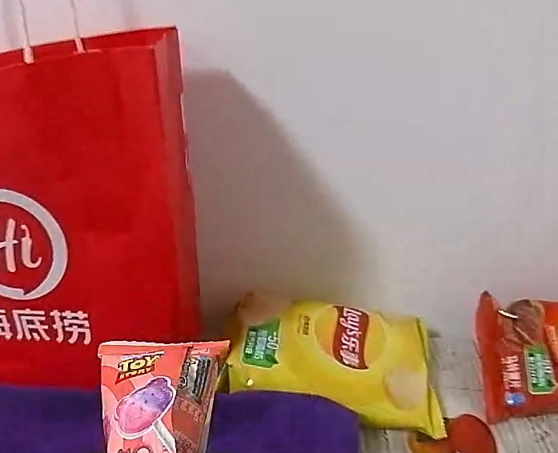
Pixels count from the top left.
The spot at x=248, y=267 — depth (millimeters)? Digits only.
432
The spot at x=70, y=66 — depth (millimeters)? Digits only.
231
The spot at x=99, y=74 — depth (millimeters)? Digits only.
234
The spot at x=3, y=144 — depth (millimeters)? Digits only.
248
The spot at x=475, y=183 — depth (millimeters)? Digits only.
417
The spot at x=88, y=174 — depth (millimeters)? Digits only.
260
